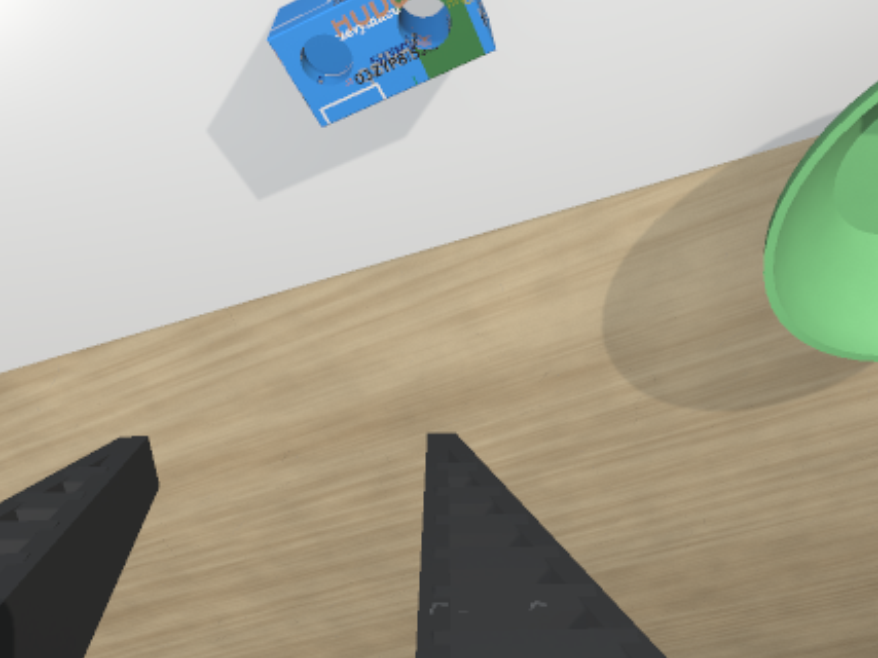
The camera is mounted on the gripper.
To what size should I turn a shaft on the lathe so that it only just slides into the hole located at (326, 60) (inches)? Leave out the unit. 0.7
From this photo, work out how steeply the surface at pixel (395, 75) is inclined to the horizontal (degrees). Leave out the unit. 0
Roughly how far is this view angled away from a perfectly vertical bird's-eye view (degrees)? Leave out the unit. 44
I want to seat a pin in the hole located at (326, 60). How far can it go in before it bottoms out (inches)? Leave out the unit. 0.4
